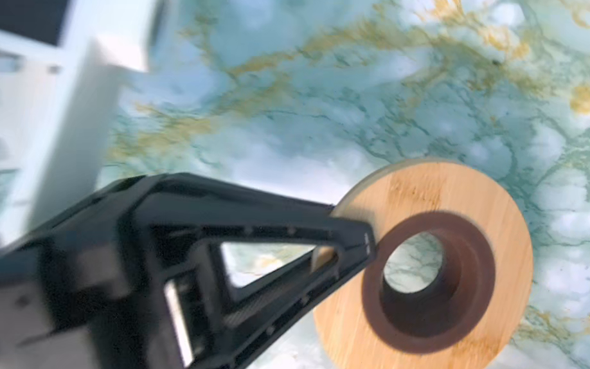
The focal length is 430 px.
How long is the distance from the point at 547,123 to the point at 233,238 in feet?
0.499

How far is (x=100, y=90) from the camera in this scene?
155 millimetres

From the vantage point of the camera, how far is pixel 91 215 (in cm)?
14.5

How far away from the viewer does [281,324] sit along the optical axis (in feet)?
0.535

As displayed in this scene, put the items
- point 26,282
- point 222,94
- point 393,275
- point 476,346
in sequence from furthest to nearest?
point 222,94 → point 393,275 → point 476,346 → point 26,282

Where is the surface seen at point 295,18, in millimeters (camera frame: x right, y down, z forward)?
(3, -89, 249)

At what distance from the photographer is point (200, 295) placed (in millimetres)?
156

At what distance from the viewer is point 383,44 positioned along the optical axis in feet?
0.737

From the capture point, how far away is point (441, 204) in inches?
6.64

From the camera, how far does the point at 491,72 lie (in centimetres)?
19.8

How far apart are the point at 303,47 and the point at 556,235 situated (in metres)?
0.167

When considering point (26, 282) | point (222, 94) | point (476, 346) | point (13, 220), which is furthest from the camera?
point (222, 94)

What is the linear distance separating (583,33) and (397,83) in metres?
0.094

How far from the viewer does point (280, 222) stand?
6.22 inches

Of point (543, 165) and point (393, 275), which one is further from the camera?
point (393, 275)

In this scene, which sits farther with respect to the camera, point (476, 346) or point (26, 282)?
point (476, 346)

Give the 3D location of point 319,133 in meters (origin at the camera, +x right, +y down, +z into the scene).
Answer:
(0.017, -0.028, 0.249)

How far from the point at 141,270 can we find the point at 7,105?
61mm

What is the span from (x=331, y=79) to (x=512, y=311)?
0.147 m

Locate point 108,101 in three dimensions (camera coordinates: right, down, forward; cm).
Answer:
(-5.9, -2.6, 16.2)

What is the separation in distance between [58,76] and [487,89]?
6.78 inches

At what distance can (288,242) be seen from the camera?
15.8cm
